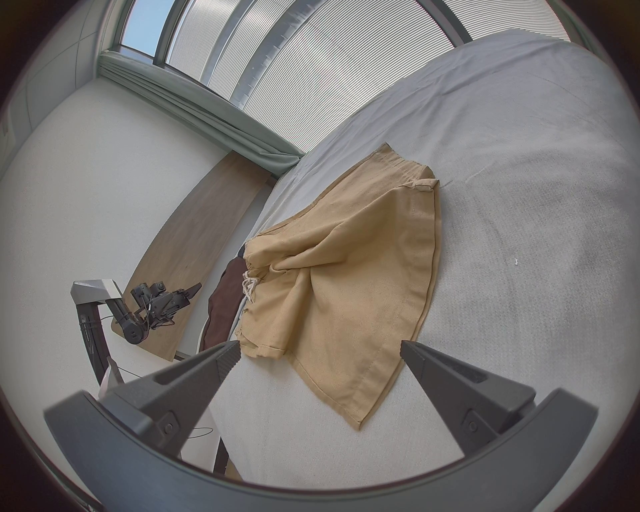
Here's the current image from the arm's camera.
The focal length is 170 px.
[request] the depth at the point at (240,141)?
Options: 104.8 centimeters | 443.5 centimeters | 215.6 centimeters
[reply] 104.8 centimeters
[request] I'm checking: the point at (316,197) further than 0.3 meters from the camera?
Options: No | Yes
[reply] Yes
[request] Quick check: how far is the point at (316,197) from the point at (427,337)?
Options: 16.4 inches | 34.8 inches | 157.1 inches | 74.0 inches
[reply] 16.4 inches
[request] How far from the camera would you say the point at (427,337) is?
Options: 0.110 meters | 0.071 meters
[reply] 0.110 meters
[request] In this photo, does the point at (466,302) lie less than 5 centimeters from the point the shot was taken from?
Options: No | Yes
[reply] No
